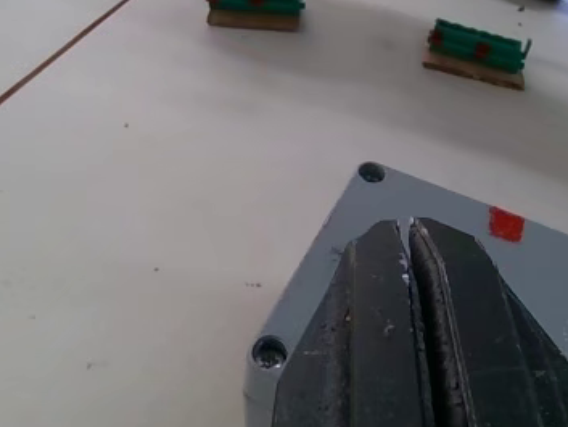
Guess how far the spot at pixel (x=237, y=310) is from the lens. (in centimeters) It's about 20.9 cm away.
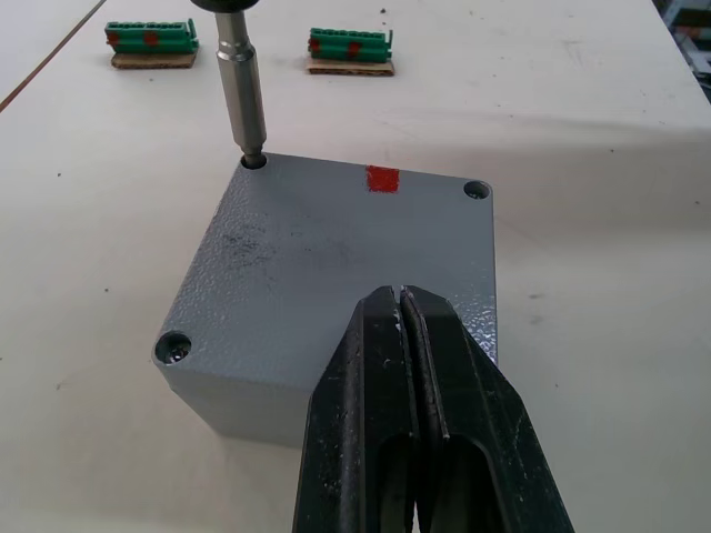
Guess how far the spot at pixel (x=602, y=122) is from the lens. (in centimeters) It's about 24.5 cm away.
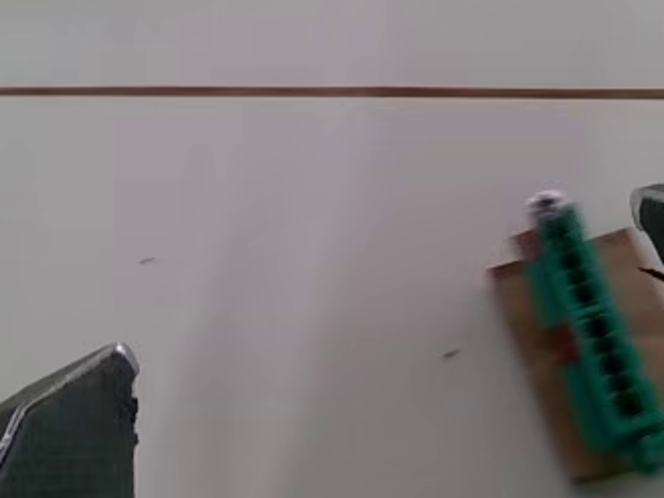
Guess how far the green connector at (x=596, y=349) is from the lens. (in centimeters) It's about 12.4 cm away.
